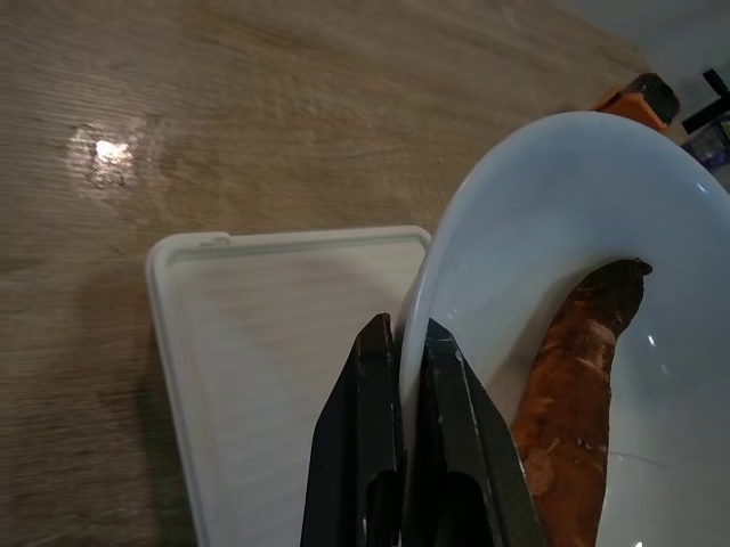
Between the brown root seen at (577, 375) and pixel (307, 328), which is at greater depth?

pixel (307, 328)

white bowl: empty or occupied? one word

Occupied

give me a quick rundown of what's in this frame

A dark gripper is clamped on the rim of a white bowl holding a long reddish-brown root. A white rectangular tray or board sits to the left on a wood-grain surface. There's a small orange and black object and some clutter at the upper right.

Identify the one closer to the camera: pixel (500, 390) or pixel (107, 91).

pixel (500, 390)

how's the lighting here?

It's dim overall, with a bright glare spot on the wood at the upper left.

